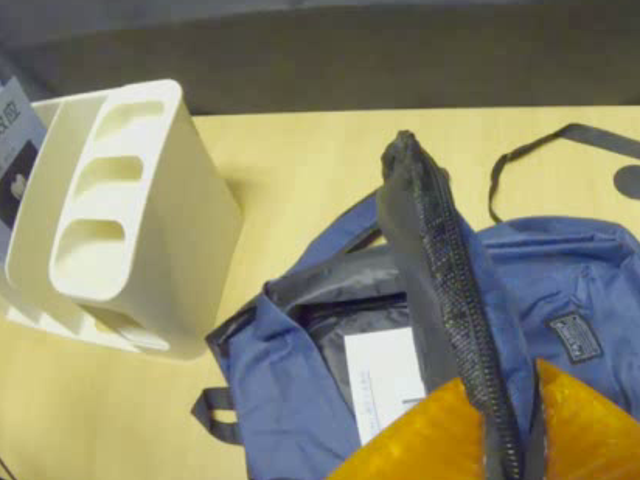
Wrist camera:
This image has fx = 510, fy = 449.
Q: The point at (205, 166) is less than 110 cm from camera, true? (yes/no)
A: yes
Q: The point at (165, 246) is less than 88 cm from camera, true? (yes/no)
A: yes
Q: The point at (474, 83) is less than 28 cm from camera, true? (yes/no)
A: no
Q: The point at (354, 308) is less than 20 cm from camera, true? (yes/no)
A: no
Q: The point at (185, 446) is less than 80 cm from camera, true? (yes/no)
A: yes
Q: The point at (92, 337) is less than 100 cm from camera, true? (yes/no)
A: yes
